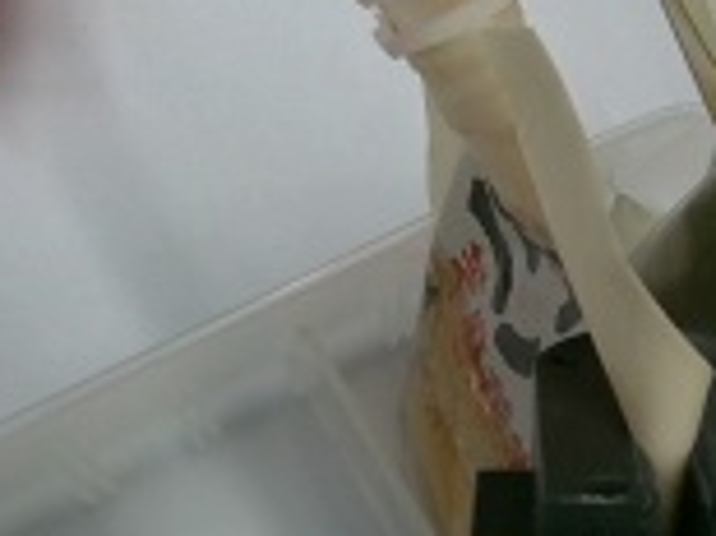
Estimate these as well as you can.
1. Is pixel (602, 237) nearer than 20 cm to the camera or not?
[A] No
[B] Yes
B
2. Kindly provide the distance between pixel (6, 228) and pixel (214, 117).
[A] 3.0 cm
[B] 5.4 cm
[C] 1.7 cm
B
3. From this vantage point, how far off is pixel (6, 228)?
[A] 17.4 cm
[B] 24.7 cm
B
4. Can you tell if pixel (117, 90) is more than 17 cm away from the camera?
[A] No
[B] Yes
B
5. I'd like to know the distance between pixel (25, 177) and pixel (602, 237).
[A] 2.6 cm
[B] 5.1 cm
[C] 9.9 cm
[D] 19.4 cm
D
